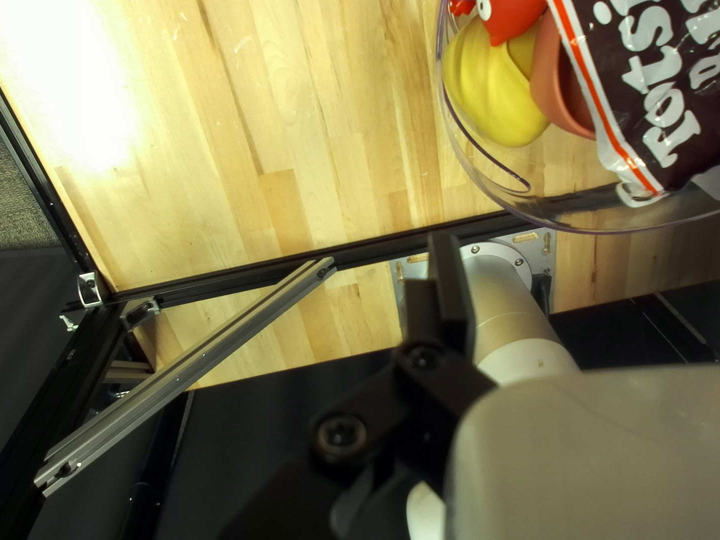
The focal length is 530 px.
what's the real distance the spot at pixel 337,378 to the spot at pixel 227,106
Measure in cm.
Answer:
56.7cm
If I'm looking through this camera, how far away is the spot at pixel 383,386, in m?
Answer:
0.103m
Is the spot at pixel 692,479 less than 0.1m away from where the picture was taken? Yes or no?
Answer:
yes
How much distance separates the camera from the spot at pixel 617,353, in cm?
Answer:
82.6cm
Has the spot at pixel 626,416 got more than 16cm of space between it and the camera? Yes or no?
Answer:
no
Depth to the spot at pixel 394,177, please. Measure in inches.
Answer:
20.9in
